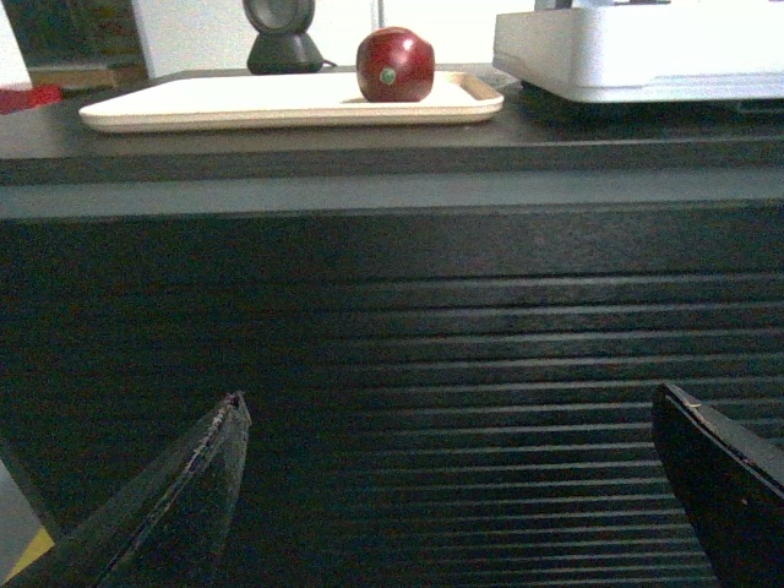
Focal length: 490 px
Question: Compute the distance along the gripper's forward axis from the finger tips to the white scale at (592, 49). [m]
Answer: 0.250 m

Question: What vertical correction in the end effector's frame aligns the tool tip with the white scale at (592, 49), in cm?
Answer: up: 5.3 cm

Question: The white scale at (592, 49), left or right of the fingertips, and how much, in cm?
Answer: right: 10.4 cm

